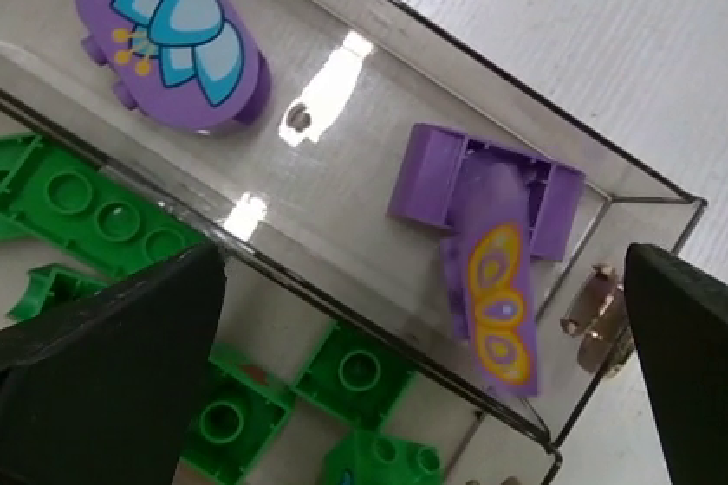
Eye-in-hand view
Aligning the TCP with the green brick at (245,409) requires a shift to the left.
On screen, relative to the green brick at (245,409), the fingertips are higher.
